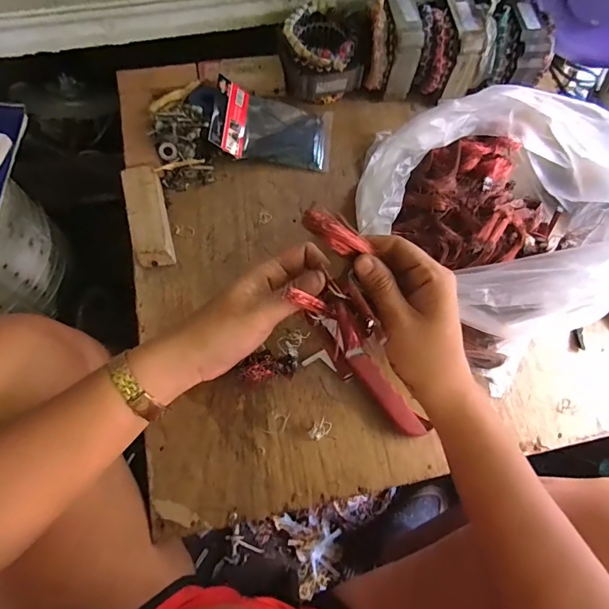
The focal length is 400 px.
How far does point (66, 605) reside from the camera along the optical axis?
33.4 centimetres

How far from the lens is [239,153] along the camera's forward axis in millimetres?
542

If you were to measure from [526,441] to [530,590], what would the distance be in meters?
0.21

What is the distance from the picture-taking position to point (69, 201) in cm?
71.7

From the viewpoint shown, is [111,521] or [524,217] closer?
[111,521]

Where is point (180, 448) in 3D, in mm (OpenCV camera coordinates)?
(-131, 152, 433)

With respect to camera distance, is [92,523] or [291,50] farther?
[291,50]

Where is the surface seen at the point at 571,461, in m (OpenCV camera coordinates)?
(0.410, 0.239, 0.605)

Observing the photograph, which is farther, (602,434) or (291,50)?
(291,50)

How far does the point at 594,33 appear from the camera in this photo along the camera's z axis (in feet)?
2.00

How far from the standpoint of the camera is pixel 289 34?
0.52 metres

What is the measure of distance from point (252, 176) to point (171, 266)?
163 millimetres

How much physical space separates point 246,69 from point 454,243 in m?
0.38

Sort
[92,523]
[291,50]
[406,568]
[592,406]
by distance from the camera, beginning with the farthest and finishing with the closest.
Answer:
1. [291,50]
2. [592,406]
3. [406,568]
4. [92,523]

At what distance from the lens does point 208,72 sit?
0.56 metres

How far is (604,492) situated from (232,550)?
0.58 metres

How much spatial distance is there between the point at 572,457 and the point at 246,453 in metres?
0.51

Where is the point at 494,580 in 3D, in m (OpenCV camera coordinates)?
(0.133, 0.193, 0.280)

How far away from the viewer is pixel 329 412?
44.8 centimetres

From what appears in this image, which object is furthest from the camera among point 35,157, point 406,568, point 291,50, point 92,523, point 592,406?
point 35,157

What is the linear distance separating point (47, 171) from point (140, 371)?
0.56m

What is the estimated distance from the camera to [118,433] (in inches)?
10.86

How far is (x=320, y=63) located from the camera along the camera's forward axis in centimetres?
52.3
